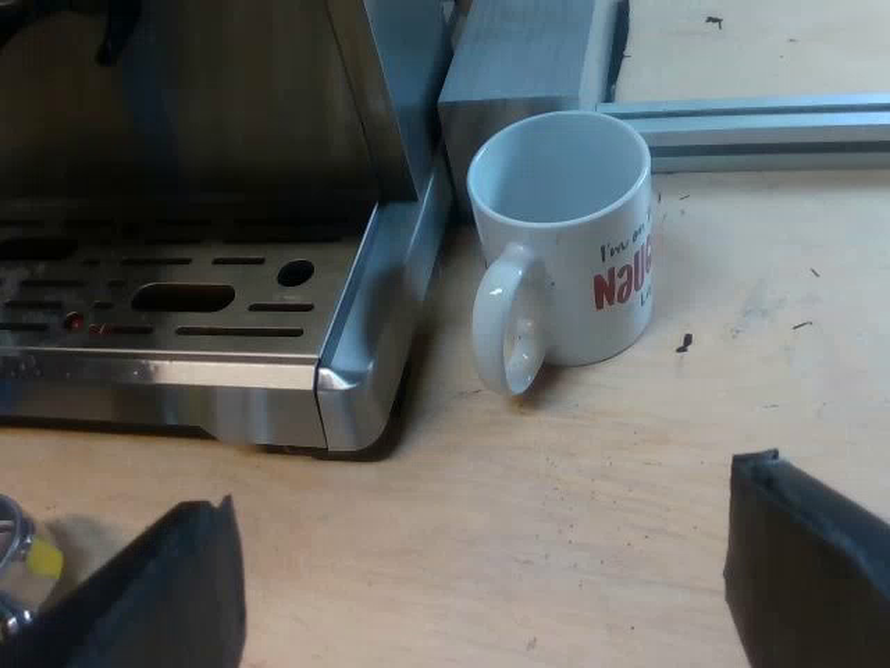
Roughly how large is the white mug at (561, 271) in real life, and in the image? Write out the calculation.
Actual size ≈ 12.1 cm
Edge pixels: (557, 113), (564, 365)
Size in pixels = √((564 − 557)² + (365 − 113)²) = 252 px
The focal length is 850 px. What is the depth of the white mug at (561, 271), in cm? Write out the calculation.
Depth = focal length × actual size / size in pixels = 850 × 12.1 / 252 = 40.8 cm
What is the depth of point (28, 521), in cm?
38.9
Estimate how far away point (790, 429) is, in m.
0.379
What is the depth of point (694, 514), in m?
0.361
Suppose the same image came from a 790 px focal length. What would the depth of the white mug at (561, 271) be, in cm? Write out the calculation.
Depth = focal length × actual size / size in pixels = 790 × 12.1 / 252 = 37.9 cm
